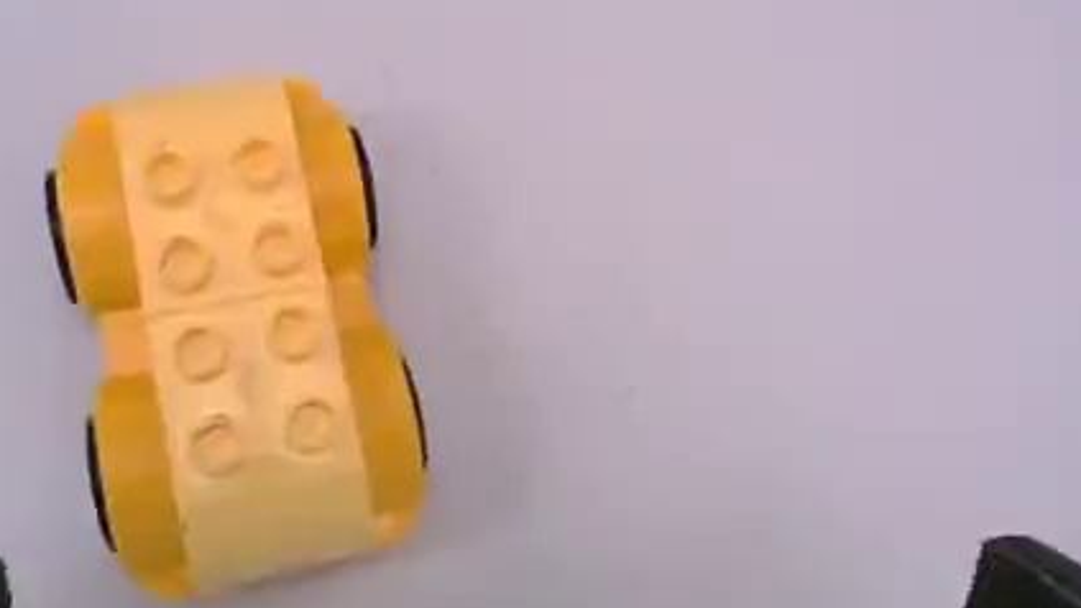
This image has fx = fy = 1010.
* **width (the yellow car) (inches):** 2.0
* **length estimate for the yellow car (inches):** 3.5
